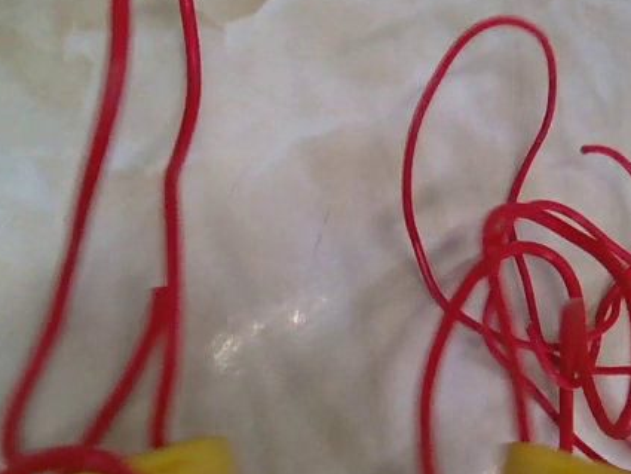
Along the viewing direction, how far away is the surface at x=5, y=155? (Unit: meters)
0.10 meters, roughly.

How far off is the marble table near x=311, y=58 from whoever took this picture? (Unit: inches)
Close to 5 inches.

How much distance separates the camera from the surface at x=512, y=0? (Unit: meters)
Somewhere near 0.15 meters.

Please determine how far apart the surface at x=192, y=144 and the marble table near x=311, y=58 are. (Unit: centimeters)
3 centimeters

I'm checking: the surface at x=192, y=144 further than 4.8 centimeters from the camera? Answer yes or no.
yes

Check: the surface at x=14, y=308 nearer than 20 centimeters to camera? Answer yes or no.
yes

